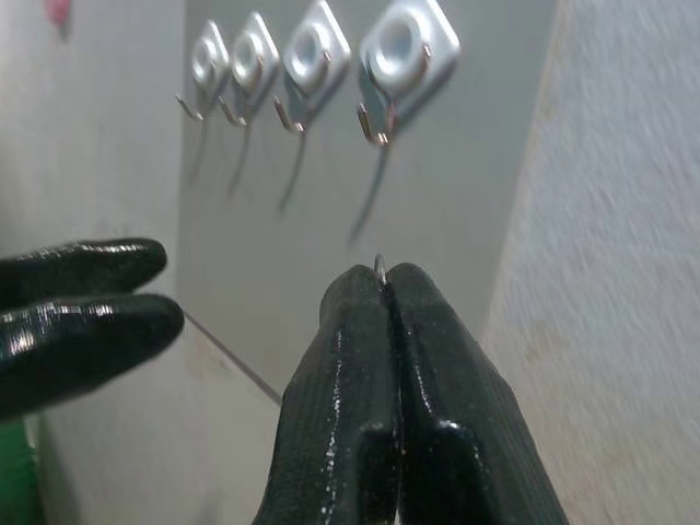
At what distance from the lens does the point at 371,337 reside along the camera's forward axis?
0.221ft

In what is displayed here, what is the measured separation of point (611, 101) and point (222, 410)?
0.329 metres

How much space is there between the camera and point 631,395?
0.133 m

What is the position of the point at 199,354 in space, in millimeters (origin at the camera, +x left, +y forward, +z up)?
(127, 376, -82)

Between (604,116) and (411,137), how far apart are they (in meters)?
0.073

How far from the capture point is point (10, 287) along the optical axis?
0.157m

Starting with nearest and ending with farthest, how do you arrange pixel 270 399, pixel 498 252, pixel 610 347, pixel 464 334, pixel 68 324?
pixel 464 334 → pixel 68 324 → pixel 610 347 → pixel 498 252 → pixel 270 399

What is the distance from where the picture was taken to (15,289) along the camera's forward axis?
0.518ft

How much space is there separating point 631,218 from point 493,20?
81 millimetres

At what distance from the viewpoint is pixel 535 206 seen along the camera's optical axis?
14.8cm

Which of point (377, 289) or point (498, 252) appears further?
point (498, 252)

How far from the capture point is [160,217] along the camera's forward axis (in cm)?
42.6

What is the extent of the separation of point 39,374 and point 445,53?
0.166m

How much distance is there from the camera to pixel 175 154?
38.3 centimetres

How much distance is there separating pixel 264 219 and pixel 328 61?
0.340ft

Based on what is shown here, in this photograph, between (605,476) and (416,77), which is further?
(416,77)

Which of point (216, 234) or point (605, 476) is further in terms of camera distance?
point (216, 234)

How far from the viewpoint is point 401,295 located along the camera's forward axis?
7.9 centimetres

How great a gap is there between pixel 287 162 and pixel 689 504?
221 millimetres

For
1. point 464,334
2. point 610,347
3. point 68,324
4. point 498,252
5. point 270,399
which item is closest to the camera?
point 464,334

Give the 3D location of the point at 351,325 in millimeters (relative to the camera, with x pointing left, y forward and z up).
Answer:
(0, 69, -10)

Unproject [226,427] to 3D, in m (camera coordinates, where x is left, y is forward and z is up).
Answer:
(0.095, 0.345, -0.132)

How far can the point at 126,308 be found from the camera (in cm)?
12.3
